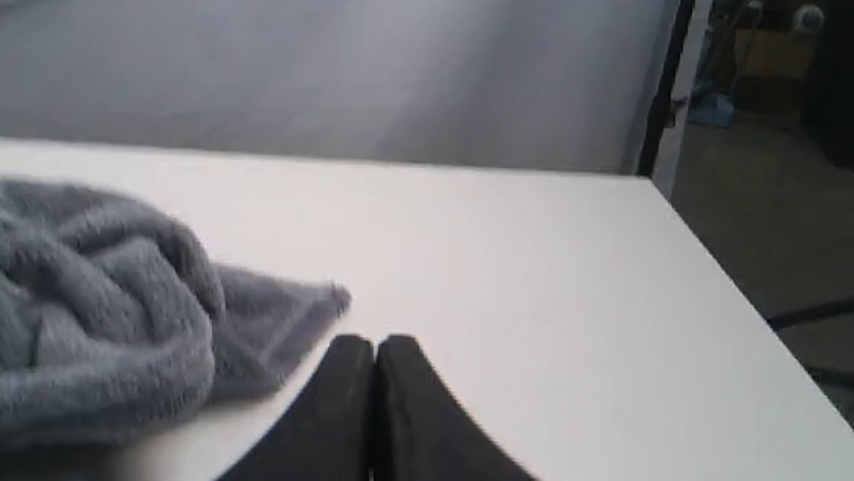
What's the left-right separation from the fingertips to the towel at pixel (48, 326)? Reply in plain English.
That's 5.4 in left.

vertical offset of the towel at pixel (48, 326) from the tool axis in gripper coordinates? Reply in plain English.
Go 3.4 in down.

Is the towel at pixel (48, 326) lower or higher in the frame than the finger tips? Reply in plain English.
In the frame, the towel at pixel (48, 326) appears higher than the finger tips.

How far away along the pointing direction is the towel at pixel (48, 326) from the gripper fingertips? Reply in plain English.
7.7 in or so.

